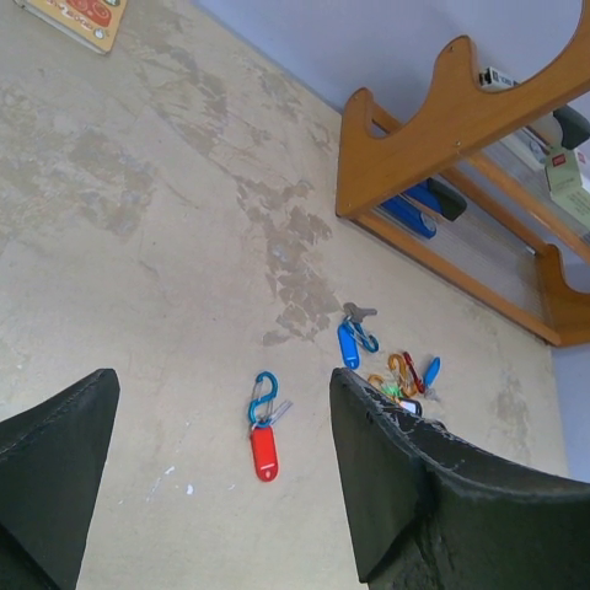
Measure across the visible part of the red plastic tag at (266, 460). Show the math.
Real size ≈ 4.3 cm
Opposite edges: (261, 428), (269, 480)
Size in the image = √((269 - 261)² + (480 - 428)²) = 53 px
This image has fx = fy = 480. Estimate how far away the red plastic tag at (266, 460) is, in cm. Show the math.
Distance from the camera = focal length · real size / size in the image = 480 · 4.3 / 53 = 38.9 cm
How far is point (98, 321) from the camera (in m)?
0.349
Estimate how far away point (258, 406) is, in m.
0.411
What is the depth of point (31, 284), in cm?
32.9
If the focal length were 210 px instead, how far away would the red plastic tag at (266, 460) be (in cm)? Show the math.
Distance from the camera = focal length · real size / size in the image = 210 · 4.3 / 53 = 17.0 cm
